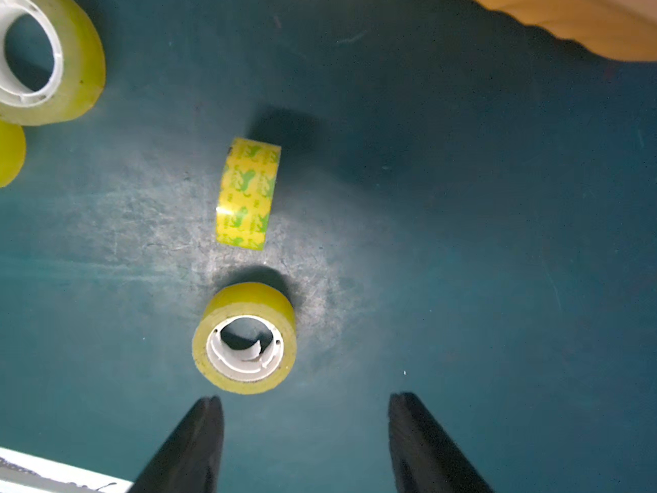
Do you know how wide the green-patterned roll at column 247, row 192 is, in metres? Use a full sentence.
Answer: A grasp on the green-patterned roll at column 247, row 192 requires a jaw opening of about 0.019m.
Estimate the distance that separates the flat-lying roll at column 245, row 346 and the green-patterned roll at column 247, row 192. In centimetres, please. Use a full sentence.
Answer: The 3D distance between the flat-lying roll at column 245, row 346 and the green-patterned roll at column 247, row 192 comes to 8.7cm.
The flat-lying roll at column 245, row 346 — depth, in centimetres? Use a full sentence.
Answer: The camera is separated from the flat-lying roll at column 245, row 346 by 17.8cm.
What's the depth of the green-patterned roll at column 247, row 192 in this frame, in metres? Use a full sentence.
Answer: The camera is separated from the green-patterned roll at column 247, row 192 by 0.125m.
